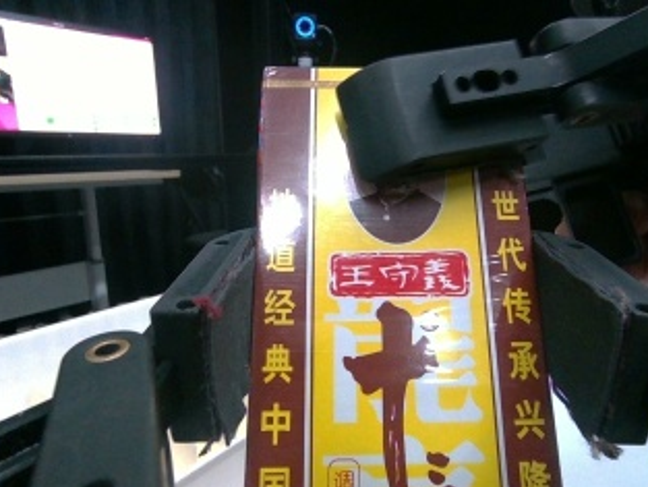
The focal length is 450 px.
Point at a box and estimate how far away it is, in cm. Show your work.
Position in the image: (398, 398)
Edges: (255, 282), (533, 282)
Span in pixels = 533 - 255 = 278 px
Physical span ≈ 5.2 cm
Depth = focal length * physical span / span in pixels = 450 * 5.2 / 278 = 8.4 cm
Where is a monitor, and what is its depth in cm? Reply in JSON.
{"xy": [36, 75], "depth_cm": 143.4}
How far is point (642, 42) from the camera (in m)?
0.081
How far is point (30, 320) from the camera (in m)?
1.931
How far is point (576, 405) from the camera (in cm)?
7.4
